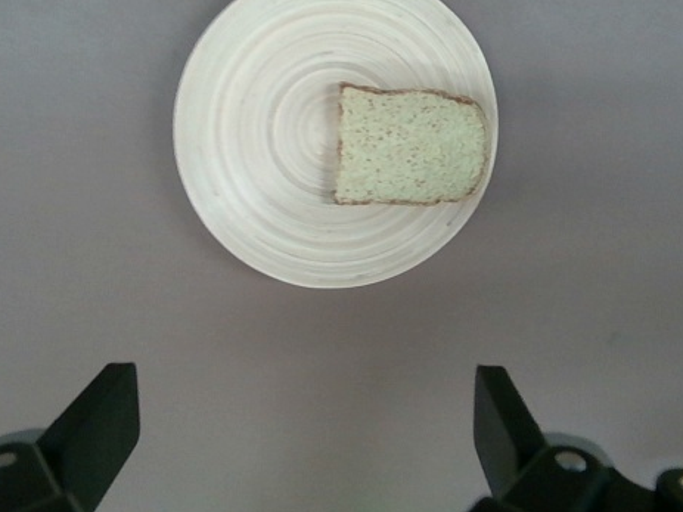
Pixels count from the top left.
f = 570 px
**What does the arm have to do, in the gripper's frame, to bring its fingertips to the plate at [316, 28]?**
1.4 cm left, 17.2 cm up, 37.7 cm forward

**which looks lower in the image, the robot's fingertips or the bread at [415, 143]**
the robot's fingertips

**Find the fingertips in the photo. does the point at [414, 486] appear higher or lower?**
lower

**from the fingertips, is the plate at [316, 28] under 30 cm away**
no

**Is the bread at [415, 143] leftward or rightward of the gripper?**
right

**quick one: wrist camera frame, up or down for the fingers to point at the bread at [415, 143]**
up

